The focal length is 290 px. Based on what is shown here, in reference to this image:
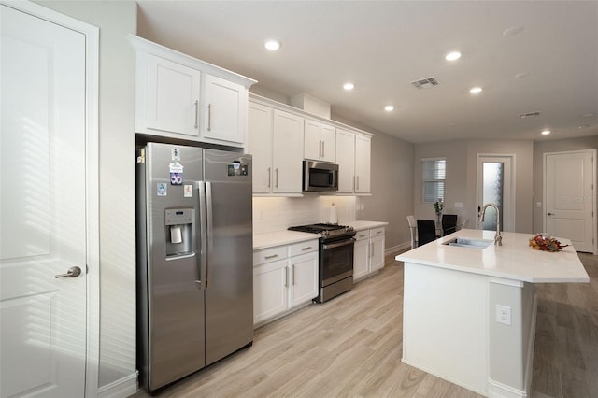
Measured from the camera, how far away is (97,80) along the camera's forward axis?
186cm

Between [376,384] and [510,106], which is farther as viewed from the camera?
[510,106]

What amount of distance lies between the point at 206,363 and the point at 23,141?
6.33 feet

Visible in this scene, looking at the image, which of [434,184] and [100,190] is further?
[434,184]

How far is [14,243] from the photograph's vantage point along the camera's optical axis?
5.23 feet

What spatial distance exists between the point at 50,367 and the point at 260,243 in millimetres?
1724

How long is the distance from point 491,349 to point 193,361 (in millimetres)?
2153

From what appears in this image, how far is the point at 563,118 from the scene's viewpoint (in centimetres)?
498

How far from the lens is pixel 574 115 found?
4.80 metres

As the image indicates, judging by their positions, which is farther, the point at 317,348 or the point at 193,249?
the point at 317,348

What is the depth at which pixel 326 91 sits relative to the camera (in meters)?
3.79

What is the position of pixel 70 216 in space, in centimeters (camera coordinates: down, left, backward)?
(11, 142, -178)

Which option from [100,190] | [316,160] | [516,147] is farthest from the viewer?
[516,147]

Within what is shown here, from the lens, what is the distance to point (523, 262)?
2143 mm

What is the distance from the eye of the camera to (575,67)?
3027 millimetres

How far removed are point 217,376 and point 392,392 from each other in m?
1.32

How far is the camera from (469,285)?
2.10 meters

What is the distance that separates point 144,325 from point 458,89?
167 inches

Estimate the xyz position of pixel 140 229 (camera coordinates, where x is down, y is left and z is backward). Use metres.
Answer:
(0.22, 1.15, -2.07)

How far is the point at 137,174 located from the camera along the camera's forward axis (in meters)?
2.10

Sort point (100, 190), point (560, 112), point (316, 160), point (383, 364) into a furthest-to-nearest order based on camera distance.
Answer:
1. point (560, 112)
2. point (316, 160)
3. point (383, 364)
4. point (100, 190)

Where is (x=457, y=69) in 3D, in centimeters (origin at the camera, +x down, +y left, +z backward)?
(-140, -171, -309)

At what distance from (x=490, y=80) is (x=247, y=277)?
3558 millimetres
